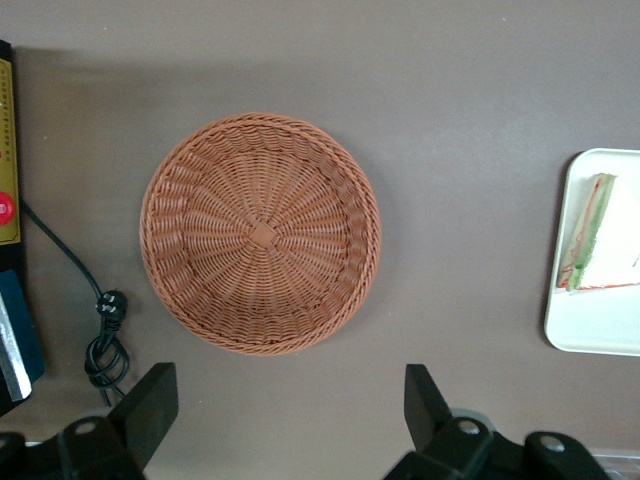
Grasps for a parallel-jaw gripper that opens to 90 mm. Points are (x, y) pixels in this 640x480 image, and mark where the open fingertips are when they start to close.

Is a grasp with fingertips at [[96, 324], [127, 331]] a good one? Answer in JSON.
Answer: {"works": true}

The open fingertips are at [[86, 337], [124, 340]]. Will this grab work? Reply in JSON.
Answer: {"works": true}

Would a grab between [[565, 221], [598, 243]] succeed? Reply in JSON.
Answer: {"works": true}

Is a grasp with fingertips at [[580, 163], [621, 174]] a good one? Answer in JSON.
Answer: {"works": false, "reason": "off_balance"}

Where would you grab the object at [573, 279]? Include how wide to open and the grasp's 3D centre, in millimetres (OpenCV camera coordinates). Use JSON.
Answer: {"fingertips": [[559, 238], [600, 246]], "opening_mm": 52, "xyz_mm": [326, -4, 489]}

